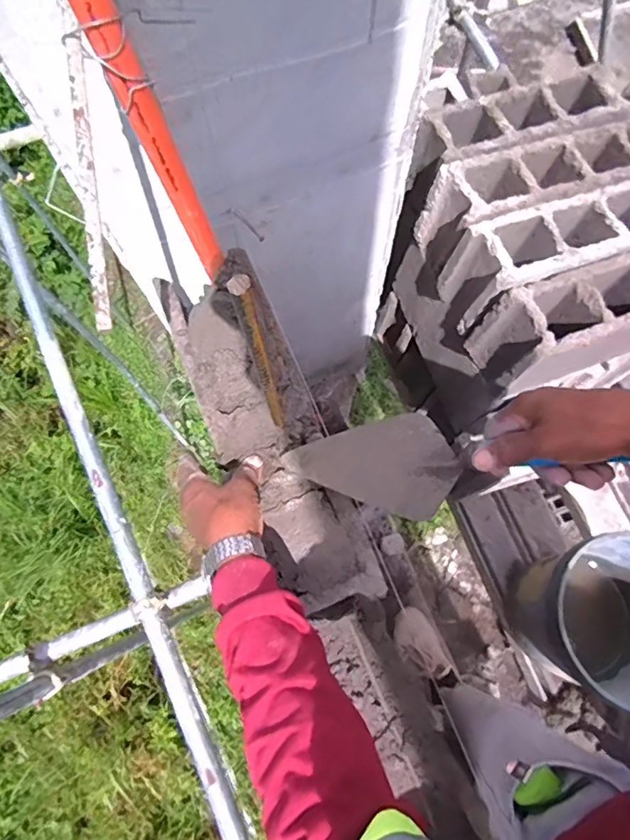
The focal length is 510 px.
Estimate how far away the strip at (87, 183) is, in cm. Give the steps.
Endpoints: (72, 36), (105, 331)
Actual span ≈ 18.9 cm
Span in the image = sqrt((105 - 72)^2 + (331 - 36)^2) = 297 px
Distance from the camera = focal length * actual span / span in the image = 510 * 18.9 / 297 = 32.5 cm
